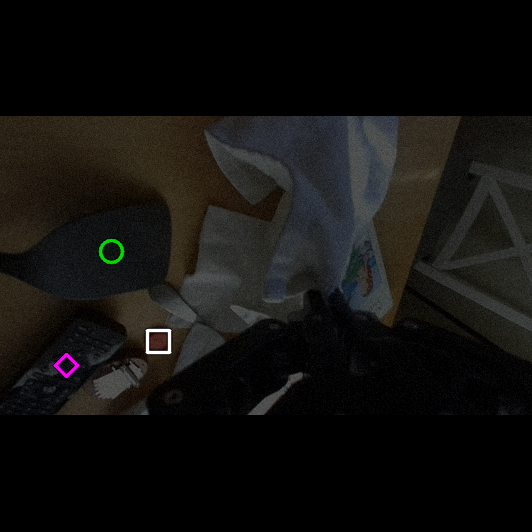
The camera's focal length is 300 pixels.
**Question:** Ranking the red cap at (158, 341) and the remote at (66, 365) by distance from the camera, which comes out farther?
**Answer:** the red cap

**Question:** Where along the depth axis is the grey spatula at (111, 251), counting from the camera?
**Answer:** 10.7 inches

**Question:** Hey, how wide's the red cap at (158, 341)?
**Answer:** 1.3 inches

